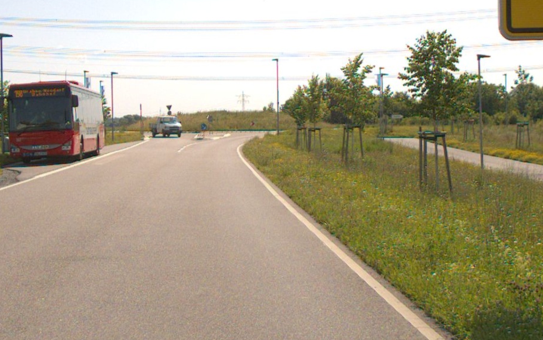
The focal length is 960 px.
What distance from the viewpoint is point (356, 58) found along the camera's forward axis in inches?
1491

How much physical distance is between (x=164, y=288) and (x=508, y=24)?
389cm

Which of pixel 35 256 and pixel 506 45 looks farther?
pixel 35 256

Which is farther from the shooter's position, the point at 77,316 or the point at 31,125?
the point at 31,125

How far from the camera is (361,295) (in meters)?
8.75

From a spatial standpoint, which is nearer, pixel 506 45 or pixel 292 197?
pixel 506 45

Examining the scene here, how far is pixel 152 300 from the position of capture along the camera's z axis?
26.6 feet

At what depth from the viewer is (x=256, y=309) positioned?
8.01m

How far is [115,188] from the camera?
21821mm

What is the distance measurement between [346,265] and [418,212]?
15.4 ft

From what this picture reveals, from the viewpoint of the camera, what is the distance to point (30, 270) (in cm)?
976

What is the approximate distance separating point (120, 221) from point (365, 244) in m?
4.69

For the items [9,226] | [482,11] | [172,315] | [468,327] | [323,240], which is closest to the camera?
[468,327]

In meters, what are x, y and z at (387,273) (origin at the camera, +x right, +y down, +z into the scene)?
(1.19, 1.02, 10.05)

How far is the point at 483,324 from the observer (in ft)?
23.5

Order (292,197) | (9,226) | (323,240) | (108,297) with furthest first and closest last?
1. (292,197)
2. (9,226)
3. (323,240)
4. (108,297)

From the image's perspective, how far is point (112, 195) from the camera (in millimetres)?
19937

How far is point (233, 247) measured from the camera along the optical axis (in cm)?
1192

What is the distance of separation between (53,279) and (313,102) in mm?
42193

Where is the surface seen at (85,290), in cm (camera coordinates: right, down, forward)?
(-169, 104, 872)

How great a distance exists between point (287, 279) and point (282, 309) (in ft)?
4.55

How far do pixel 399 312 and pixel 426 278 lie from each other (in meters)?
0.78

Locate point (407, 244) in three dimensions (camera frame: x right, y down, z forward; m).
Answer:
(1.43, 0.74, 10.26)
